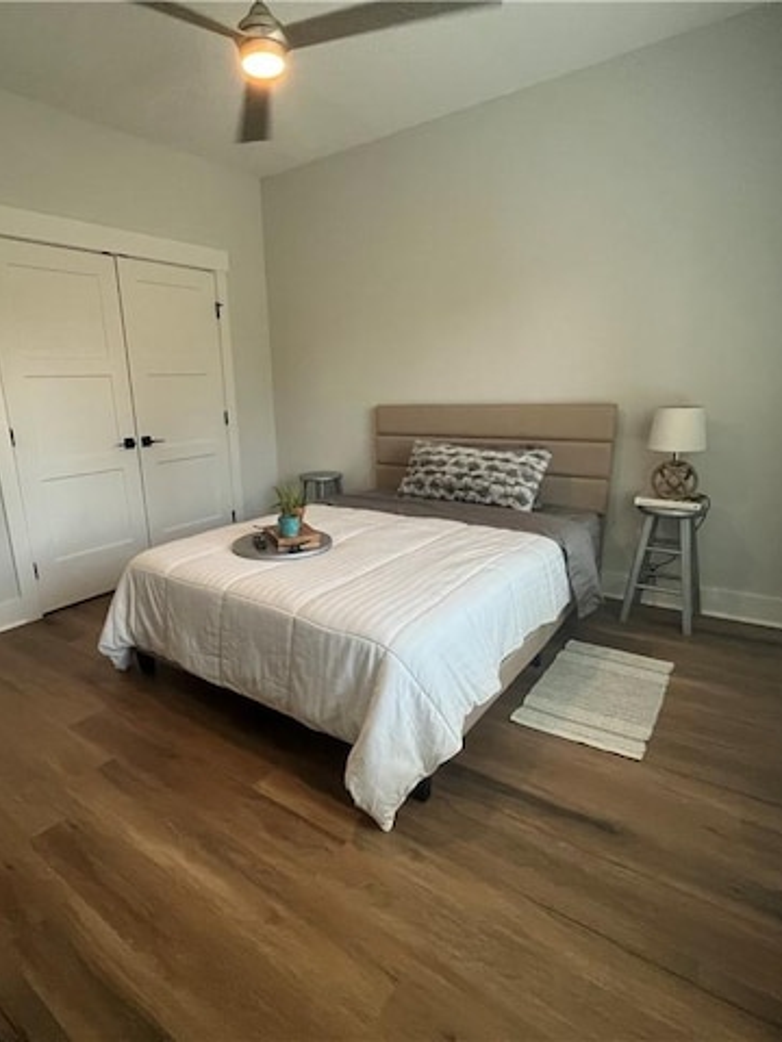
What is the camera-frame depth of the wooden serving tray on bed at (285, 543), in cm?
236.3
